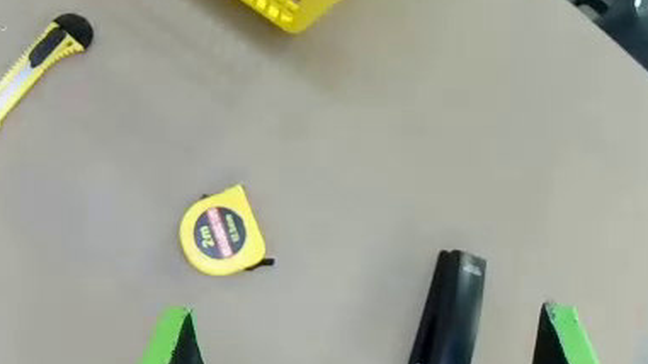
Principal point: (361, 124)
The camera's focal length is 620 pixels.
[request] Along the camera axes (x right, y up, z forward), how far is the round yellow tape measure from the camera in each direction? Give signed values in inches.
[reply] -3.8, -3.1, 16.3
